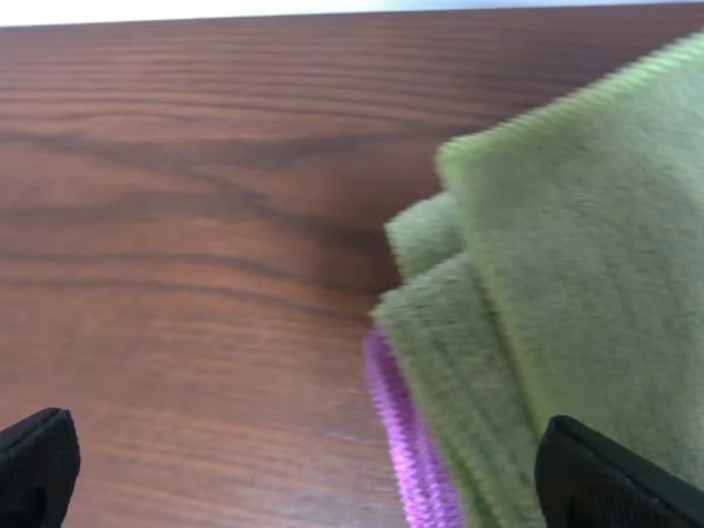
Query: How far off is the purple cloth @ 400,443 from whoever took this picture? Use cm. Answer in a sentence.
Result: The distance from the camera to the purple cloth @ 400,443 is 16.5 centimetres.
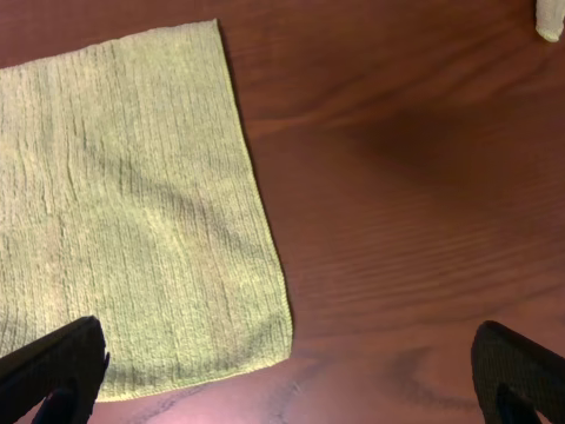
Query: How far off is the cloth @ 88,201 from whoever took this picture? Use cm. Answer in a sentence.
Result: The distance from the camera to the cloth @ 88,201 is 31.9 centimetres.
